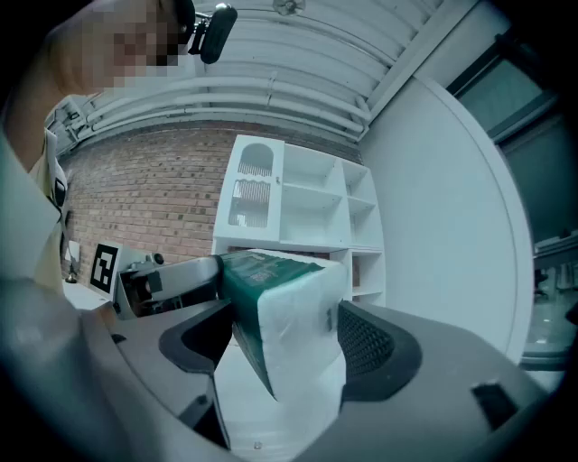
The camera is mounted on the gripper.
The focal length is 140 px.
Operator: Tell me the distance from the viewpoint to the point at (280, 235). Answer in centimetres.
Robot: 87.4 cm or so.
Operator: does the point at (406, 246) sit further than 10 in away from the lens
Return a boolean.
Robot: True
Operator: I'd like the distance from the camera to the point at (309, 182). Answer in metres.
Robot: Somewhere near 1.002 m.
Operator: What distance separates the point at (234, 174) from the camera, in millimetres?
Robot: That's 638 mm.
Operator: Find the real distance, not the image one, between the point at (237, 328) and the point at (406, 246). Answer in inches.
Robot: That's roughly 47.2 in.
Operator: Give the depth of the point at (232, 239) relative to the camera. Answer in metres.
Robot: Close to 0.591 m.
